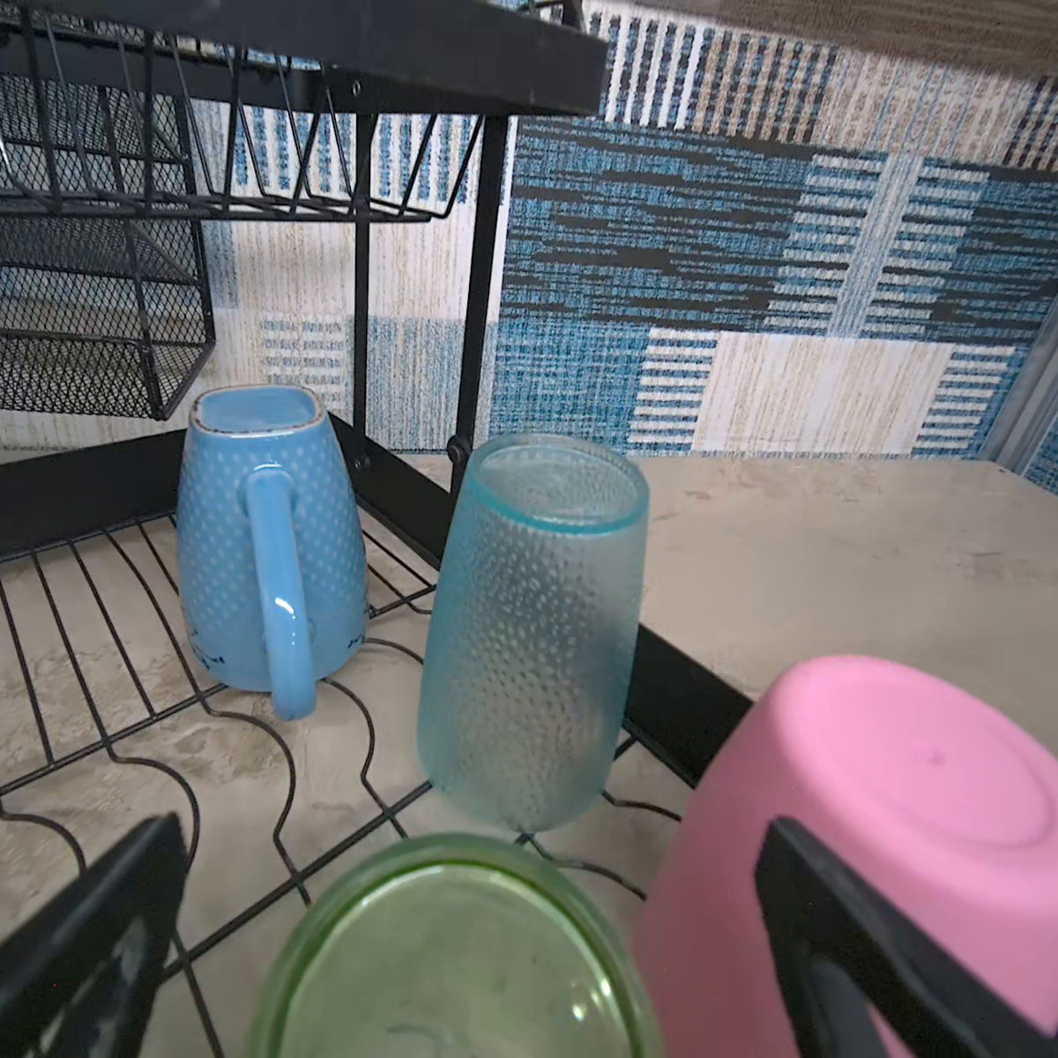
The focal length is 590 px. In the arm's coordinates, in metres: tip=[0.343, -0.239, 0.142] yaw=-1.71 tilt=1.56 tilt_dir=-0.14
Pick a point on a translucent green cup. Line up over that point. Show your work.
Translucent green cup: pixel (459, 953)
Going straight down, the gripper lands at: (466, 895)
Error right in the image ≈ 0.000 m
Error up in the image ≈ -0.007 m
Image right, in the arm's axes = (cos(yaw), sin(yaw)) = (cos(-1.71), sin(-1.71)) = (-0.139, -0.990)
Image up, in the arm's axes = (-sin(yaw), cos(yaw)) = (0.990, -0.139)
Move = error right * image right + error up * image up = 0.000 * (-0.139, -0.990) + (-0.007) * (0.990, -0.139) = (-0.007, 0.001) m
Target = tip + move = (0.343, -0.239) + (-0.007, 0.001) = (0.336, -0.238) m
Distance to move = sqrt((-0.007)^2 + 0.001^2) = 0.007 m
Lined up to begin with (within 0.02 m)? 0.007 < 0.02, so yes
